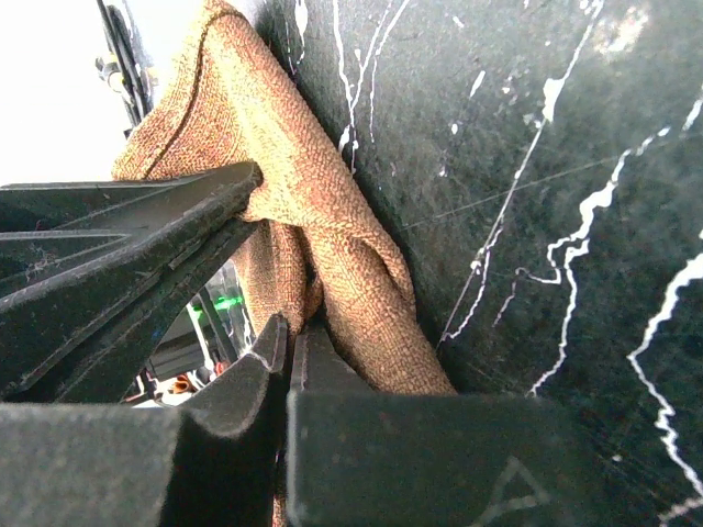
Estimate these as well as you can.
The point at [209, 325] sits 42.2 cm from the camera.
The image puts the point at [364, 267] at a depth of 10.3 cm.
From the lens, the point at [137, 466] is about 3.1 cm away.
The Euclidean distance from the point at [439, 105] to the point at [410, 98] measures 0.8 cm.
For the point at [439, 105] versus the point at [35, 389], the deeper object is the point at [35, 389].
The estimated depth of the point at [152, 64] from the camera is 29.2 cm.
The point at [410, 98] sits 8.2 cm from the camera.
